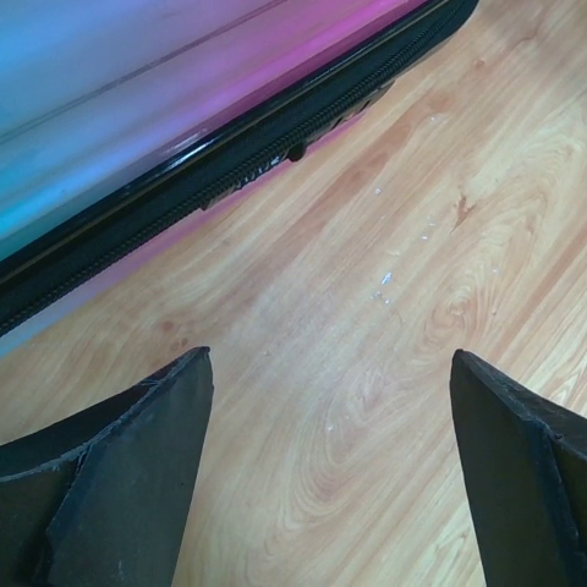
Does the extended centerline of the gripper come within 0.56 inches of the zipper located at 287,147? Reply YES or NO.
NO

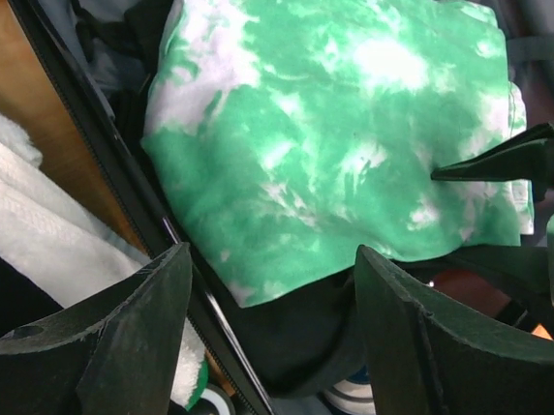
Does the extended centerline of the gripper come within 0.9 inches of the garment located at 306,119? Reply YES or NO.
NO

